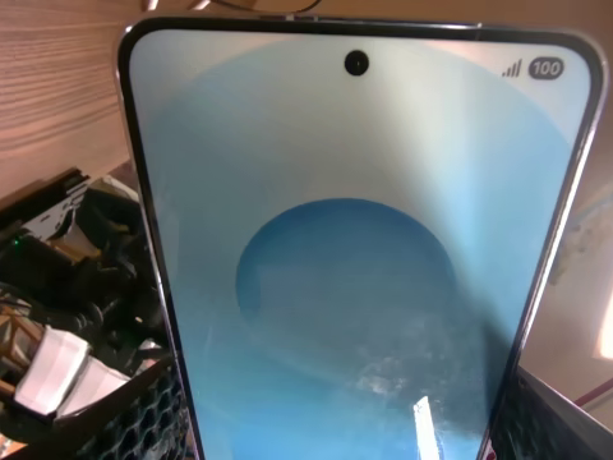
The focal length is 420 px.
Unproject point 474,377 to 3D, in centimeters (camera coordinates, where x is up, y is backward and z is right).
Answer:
(-3.1, -8.3, 3.5)

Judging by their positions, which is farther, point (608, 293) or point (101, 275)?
point (608, 293)

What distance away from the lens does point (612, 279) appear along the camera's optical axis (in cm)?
244.5

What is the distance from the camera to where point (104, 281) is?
1.555 feet

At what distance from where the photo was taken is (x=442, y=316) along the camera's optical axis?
0.077m

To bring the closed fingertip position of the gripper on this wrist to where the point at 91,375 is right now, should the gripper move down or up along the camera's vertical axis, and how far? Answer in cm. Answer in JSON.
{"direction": "down", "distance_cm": 14.0}

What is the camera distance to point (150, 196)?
0.072m

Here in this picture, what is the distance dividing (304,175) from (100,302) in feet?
1.498

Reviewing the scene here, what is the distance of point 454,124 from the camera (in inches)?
2.42

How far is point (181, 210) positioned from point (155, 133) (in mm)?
13

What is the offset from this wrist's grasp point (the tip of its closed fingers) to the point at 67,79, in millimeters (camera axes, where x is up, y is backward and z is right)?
(181, -329, -240)

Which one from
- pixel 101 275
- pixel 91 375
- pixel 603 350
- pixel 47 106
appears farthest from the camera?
pixel 603 350

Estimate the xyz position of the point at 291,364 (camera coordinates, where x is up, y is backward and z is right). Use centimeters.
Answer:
(-2.8, -8.6, -0.3)

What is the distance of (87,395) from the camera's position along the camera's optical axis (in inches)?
21.27

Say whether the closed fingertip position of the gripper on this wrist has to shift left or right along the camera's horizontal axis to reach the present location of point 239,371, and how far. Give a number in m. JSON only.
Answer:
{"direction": "left", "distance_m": 0.021}

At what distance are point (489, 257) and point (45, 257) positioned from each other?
51.4 centimetres

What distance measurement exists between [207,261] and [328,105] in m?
0.035

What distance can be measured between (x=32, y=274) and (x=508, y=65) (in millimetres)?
523

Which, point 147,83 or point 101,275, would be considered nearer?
point 147,83

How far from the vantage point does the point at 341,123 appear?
6.3 centimetres

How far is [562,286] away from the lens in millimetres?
2654

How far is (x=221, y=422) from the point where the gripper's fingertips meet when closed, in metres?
0.028

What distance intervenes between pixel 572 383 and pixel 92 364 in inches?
110.37

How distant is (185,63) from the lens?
0.063 m

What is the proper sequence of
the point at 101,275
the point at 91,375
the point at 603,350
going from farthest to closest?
the point at 603,350
the point at 91,375
the point at 101,275

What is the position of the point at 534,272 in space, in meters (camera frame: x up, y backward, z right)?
(-0.008, -0.070, 0.041)

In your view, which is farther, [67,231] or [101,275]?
[67,231]
